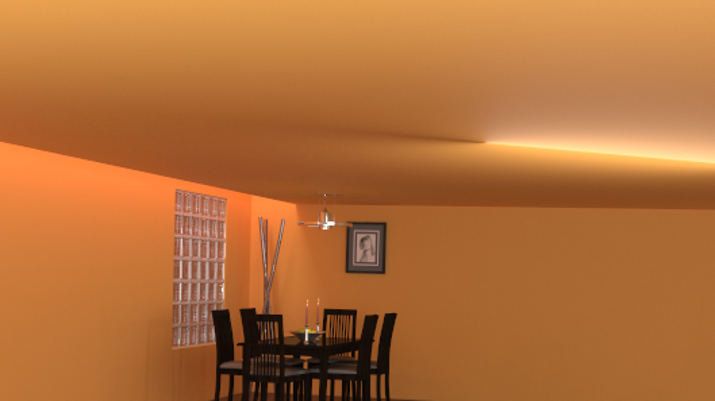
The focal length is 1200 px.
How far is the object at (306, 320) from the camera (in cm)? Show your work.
Opposite edges: (307, 300), (306, 341)
True span ≈ 30.2 cm
Apparent span = sqrt((307 - 306)^2 + (341 - 300)^2) = 41 px
Distance = focal length * true span / apparent span = 1200 * 30.2 / 41 = 883.9 cm
